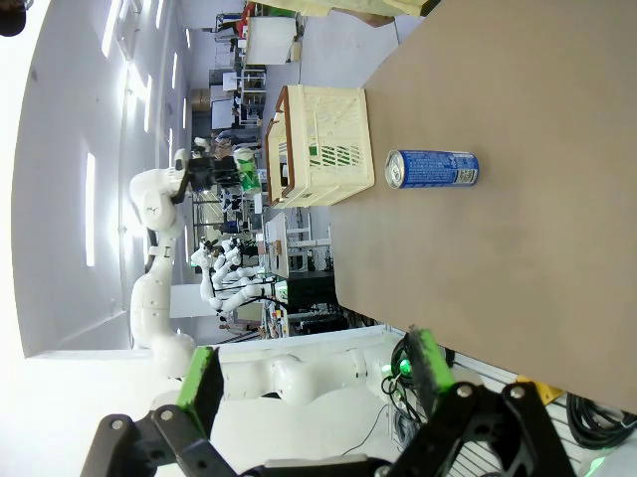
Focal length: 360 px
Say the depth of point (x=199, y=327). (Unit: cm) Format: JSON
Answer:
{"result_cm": 460.5}
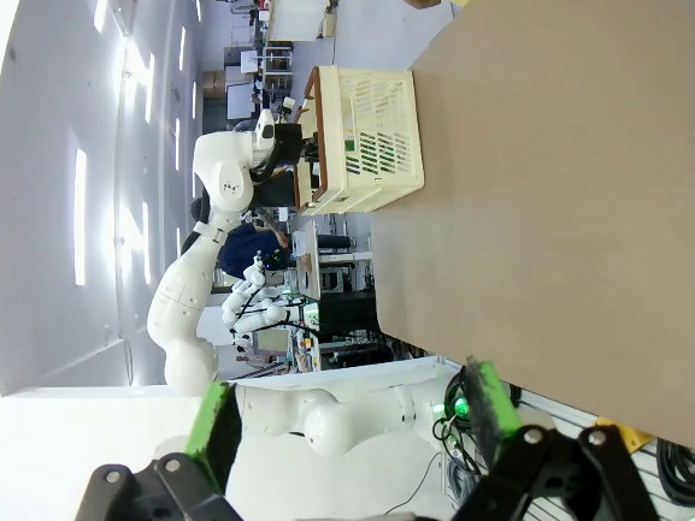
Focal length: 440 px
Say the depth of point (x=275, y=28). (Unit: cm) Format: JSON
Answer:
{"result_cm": 450.9}
